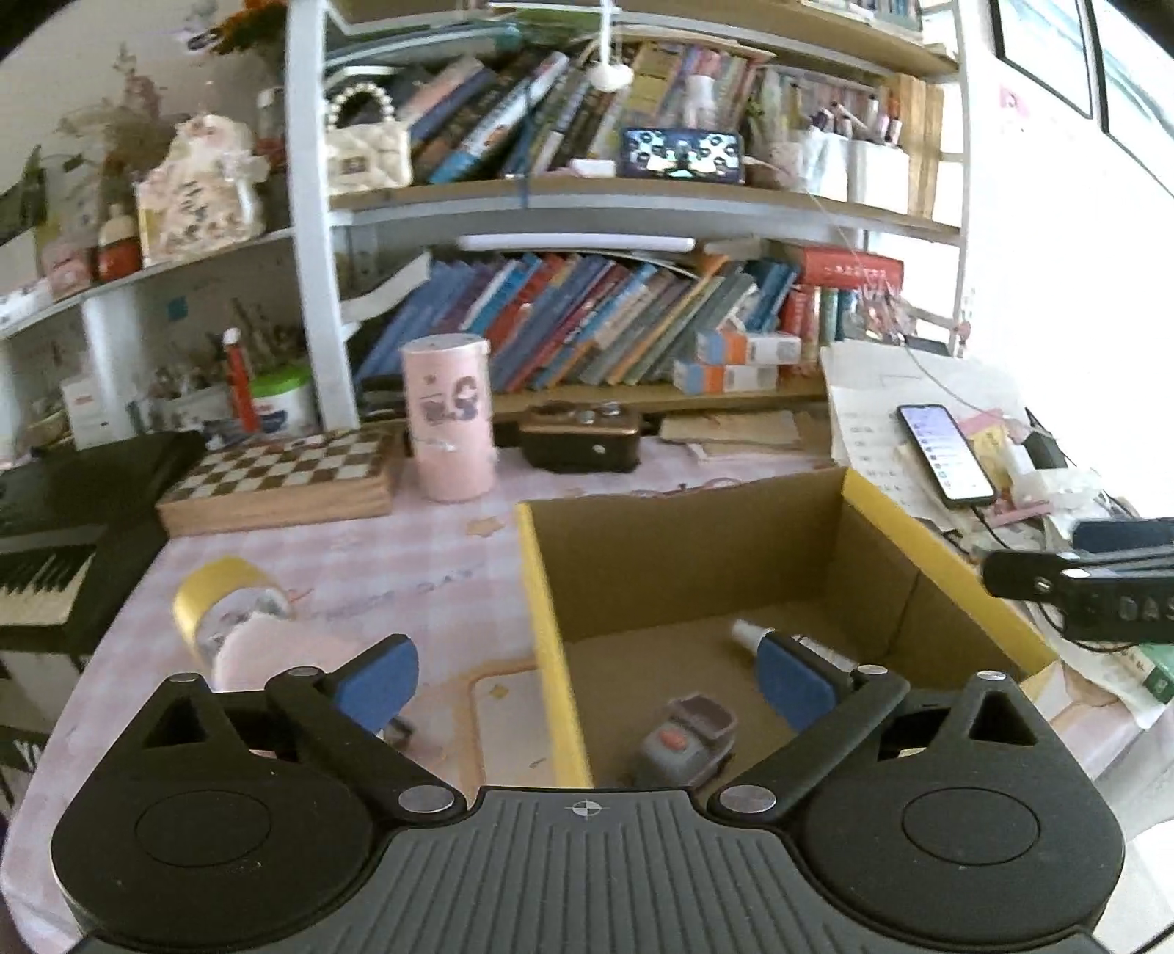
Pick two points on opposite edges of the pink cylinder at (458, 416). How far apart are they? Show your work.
Actual size ~ 8.4 cm
Edges: (409, 420), (491, 415)
Size in the image = sqrt((491 - 409)**2 + (420 - 415)**2) = 82 px
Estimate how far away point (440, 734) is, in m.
0.31
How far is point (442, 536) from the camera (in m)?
0.51
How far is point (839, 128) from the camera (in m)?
0.56
